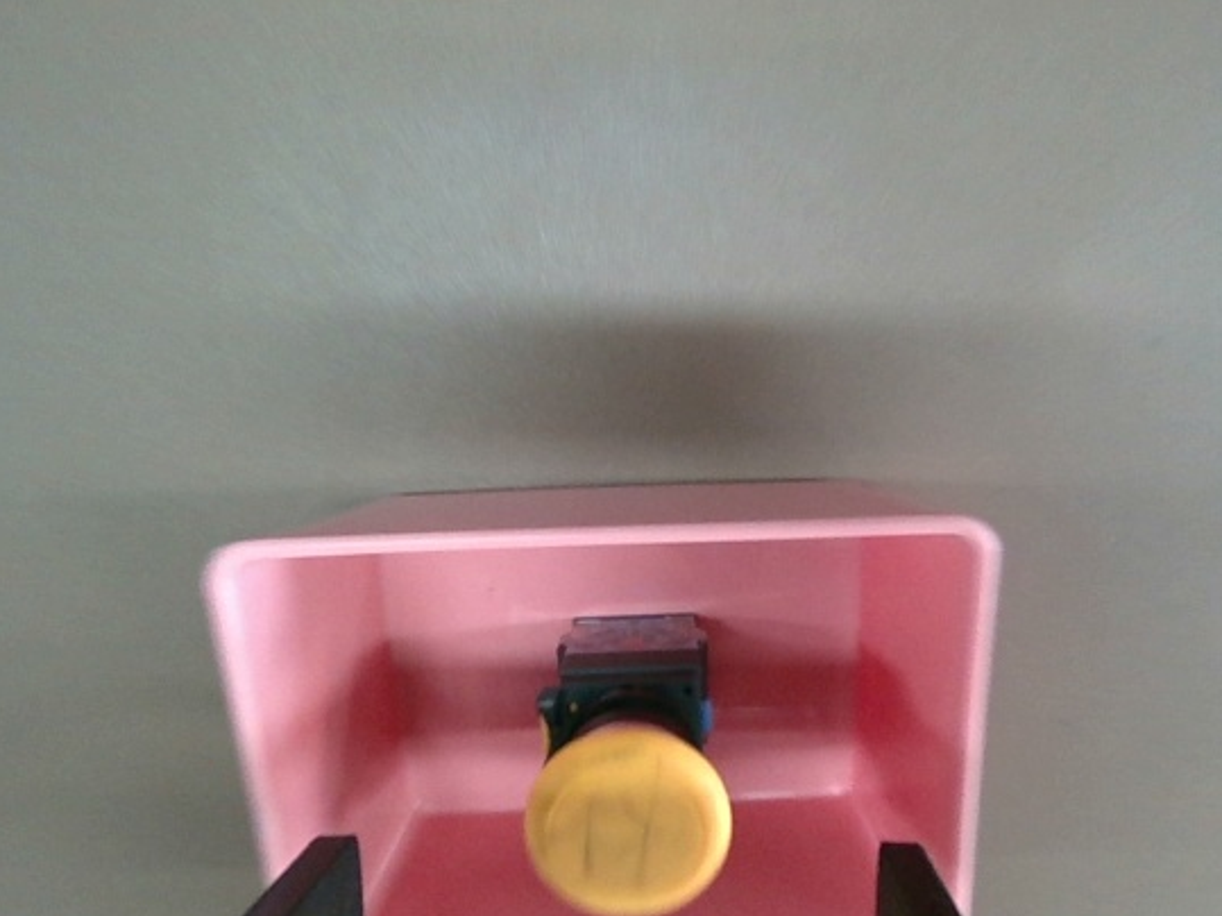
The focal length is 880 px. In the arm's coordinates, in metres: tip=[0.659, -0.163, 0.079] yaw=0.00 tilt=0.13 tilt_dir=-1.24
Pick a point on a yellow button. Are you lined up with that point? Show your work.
Yellow button: at (626, 819)
Going straight down, the gripper lands at: (628, 864)
Error right in the picture ≈ 0.000 m
Error up in the picture ≈ 0.010 m
Picture right, in the arm's axes = (cos(yaw), sin(yaw)) = (cos(0.00), sin(0.00)) = (1.000, 0.000)
Picture up, in the arm's axes = (-sin(yaw), cos(yaw)) = (0.000, 1.000)
Move = error right × picture right + error up × picture up = 0.000 × (1.000, 0.000) + 0.010 × (0.000, 1.000) = (0.000, 0.010) m
Target = tip + move = (0.659, -0.163) + (0.000, 0.010) = (0.659, -0.153) m
Length of the move = √(0.000² + 0.010²) = 0.010 m
Lined up (within 0.02 m)? 0.010 < 0.02, so yes
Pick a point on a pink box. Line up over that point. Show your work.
Pink box: at (386, 633)
Going straight down, the gripper lands at: (628, 864)
Error right in the picture ≈ -0.065 m
Error up in the picture ≈ 0.019 m
Picture right, in the arm's axes = (cos(yaw), sin(yaw)) = (cos(0.00), sin(0.00)) = (1.000, 0.000)
Picture up, in the arm's axes = (-sin(yaw), cos(yaw)) = (0.000, 1.000)
Move = error right × picture right + error up × picture up = -0.065 × (1.000, 0.000) + 0.019 × (0.000, 1.000) = (-0.065, 0.019) m
Target = tip + move = (0.659, -0.163) + (-0.065, 0.019) = (0.594, -0.144) m
Length of the move = √((-0.065)² + 0.019²) = 0.068 m
Lined up before moving (within 0.02 m)? 0.068 ≥ 0.02, so no
